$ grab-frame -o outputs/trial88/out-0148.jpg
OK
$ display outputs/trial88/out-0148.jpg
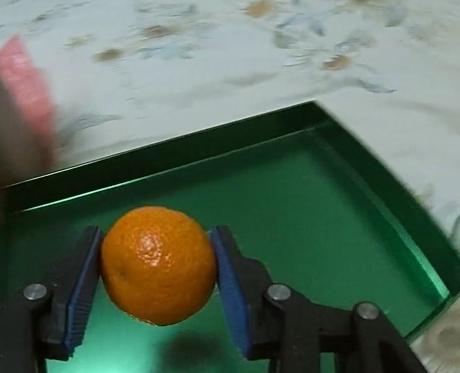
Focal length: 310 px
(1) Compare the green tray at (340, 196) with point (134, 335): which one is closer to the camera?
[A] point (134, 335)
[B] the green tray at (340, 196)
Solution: A
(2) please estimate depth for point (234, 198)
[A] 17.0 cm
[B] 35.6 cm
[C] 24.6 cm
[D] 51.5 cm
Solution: C
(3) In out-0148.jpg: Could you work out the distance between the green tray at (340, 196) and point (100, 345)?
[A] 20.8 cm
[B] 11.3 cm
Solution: A
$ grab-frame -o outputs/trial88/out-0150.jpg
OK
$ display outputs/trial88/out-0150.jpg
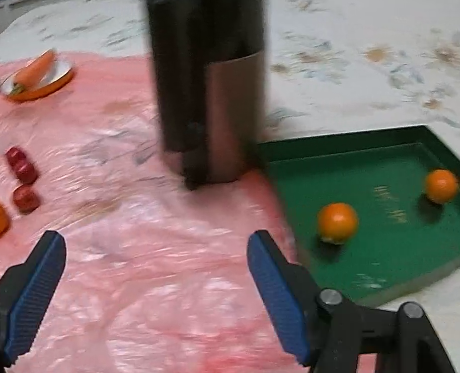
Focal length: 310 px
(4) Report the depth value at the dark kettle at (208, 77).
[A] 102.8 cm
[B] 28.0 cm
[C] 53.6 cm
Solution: B
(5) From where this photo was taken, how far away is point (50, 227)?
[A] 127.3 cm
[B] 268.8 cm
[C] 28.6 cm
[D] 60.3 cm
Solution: C
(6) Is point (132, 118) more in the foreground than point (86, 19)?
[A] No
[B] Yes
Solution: B
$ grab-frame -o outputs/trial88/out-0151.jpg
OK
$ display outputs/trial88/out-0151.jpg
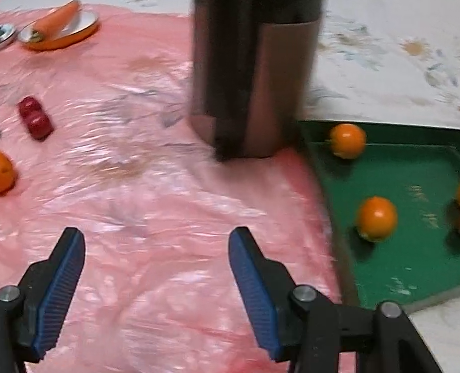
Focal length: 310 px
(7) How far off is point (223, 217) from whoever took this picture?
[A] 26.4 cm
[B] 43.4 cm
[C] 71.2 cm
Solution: A
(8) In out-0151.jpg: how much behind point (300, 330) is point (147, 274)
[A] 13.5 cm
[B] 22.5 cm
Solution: A
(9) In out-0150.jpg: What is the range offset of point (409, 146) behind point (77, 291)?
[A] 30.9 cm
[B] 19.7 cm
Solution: B
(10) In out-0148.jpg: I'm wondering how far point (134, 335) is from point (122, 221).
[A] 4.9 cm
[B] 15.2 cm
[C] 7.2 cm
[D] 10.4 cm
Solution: D
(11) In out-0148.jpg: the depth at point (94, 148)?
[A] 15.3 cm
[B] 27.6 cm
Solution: B
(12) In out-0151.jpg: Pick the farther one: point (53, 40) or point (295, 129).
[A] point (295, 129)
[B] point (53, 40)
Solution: B
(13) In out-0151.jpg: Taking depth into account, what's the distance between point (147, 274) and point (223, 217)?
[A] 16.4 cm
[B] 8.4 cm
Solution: B
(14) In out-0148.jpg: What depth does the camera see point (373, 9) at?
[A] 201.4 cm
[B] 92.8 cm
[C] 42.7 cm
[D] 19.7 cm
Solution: C
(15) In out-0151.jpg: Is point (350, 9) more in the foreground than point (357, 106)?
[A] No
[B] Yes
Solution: A
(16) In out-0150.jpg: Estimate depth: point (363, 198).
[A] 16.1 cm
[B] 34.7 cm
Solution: B
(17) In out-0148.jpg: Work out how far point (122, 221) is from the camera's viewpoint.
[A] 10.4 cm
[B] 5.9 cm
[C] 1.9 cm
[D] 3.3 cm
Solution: A
